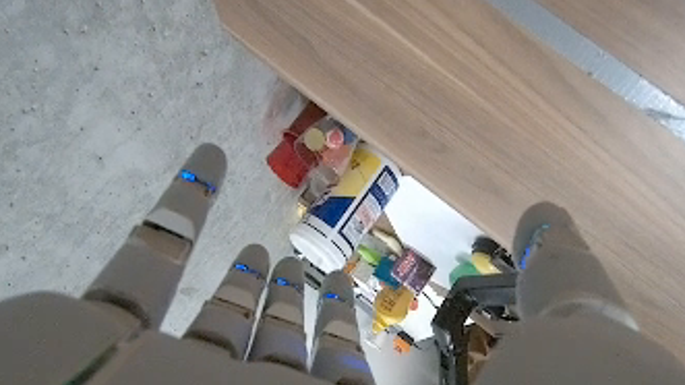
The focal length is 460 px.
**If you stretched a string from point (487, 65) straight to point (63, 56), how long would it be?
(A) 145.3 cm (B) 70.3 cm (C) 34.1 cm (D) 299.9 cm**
(C)

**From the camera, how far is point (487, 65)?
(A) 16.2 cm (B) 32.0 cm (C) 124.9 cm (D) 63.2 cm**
(B)

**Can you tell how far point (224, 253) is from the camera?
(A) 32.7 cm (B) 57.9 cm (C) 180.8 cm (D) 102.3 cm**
(D)

